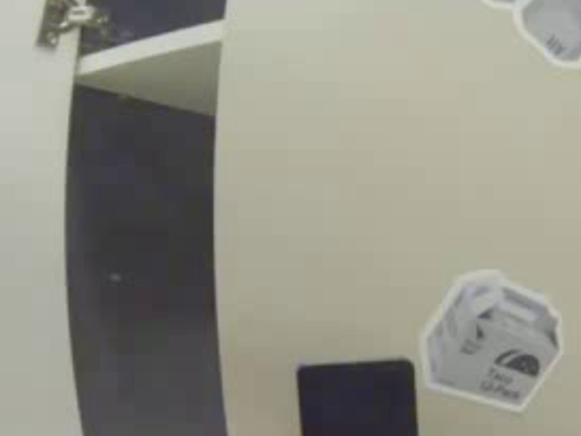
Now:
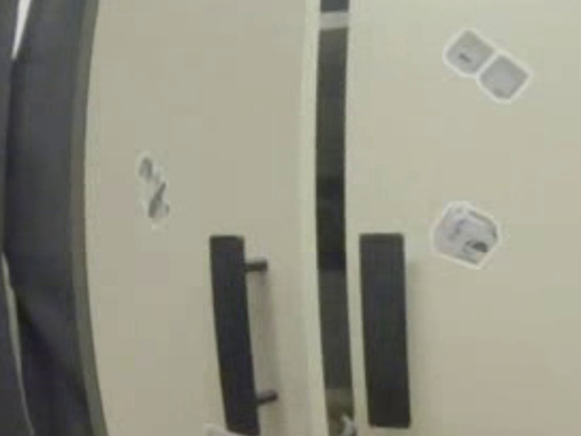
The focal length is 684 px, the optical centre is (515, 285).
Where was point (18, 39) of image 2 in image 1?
hidden
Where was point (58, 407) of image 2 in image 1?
out of view
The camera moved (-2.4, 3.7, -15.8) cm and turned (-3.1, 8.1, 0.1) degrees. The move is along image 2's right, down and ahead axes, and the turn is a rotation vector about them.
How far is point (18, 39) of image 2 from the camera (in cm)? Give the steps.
In image 1: hidden, so can't triangulate
Estimated depth: about 100.9 cm
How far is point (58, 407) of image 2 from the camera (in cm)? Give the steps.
In image 1: out of view, so can't triangulate
Estimated depth: about 106.4 cm
